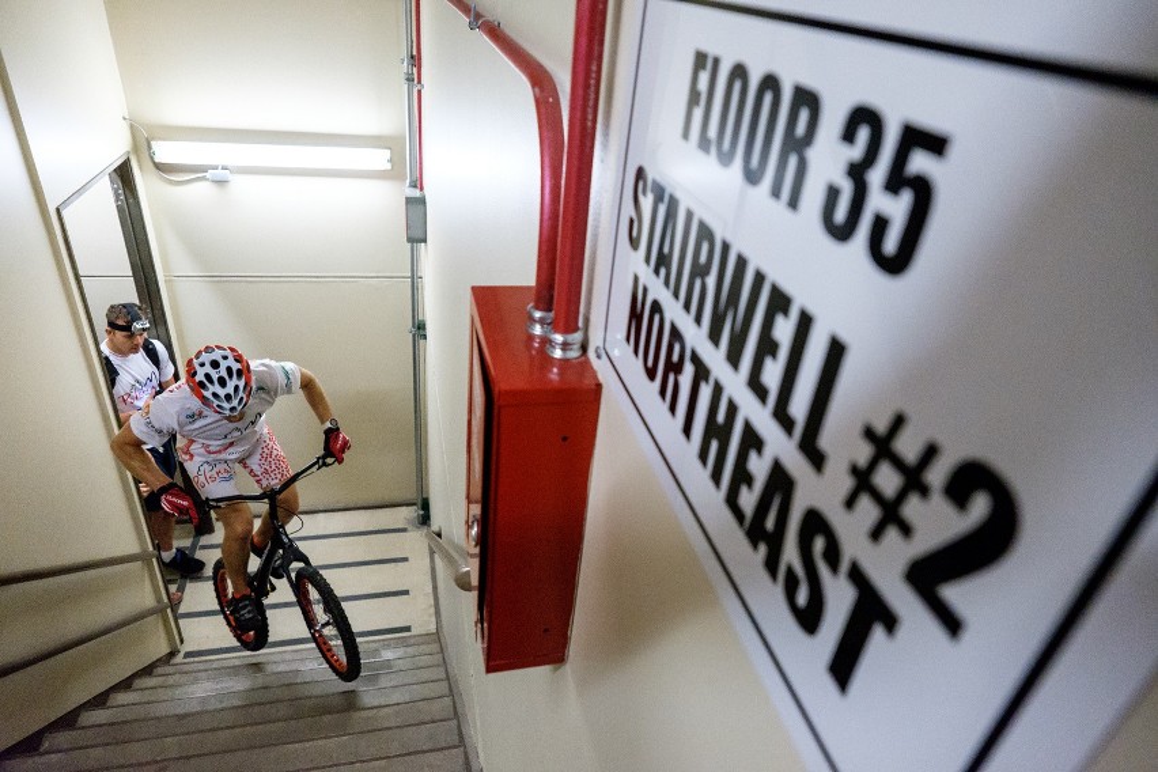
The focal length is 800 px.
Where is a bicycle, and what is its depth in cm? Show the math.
Position in the image: (301, 587)
Edges: (249, 495), (344, 680)
Span in pixels = √((344 - 249)² + (680 - 495)²) = 208 px
Physical span ≈ 91.2 cm
Depth = focal length × physical span / span in pixels = 800 × 91.2 / 208 = 350.8 cm
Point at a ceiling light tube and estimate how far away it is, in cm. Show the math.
Position in the image: (271, 156)
Edges: (151, 148), (390, 159)
Span in pixels = √((390 - 151)² + (159 - 148)²) = 239 px
Physical span ≈ 130.1 cm
Depth = focal length × physical span / span in pixels = 800 × 130.1 / 239 = 435.5 cm
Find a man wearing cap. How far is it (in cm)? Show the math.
Position in the image: (131, 396)
Edges: (123, 303), (180, 600)
Span in pixels = √((180 - 123)² + (600 - 303)²) = 302 px
Physical span ≈ 146.2 cm
Depth = focal length × physical span / span in pixels = 800 × 146.2 / 302 = 387.3 cm
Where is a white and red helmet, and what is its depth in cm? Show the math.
Position in the image: (220, 378)
Edges: (199, 351), (243, 408)
Span in pixels = √((243 - 199)² + (408 - 351)²) = 72 px
Physical span ≈ 25.2 cm
Depth = focal length × physical span / span in pixels = 800 × 25.2 / 72 = 280.0 cm
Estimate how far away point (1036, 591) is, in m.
0.87
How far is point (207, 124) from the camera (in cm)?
435.5
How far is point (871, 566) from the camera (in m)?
0.97
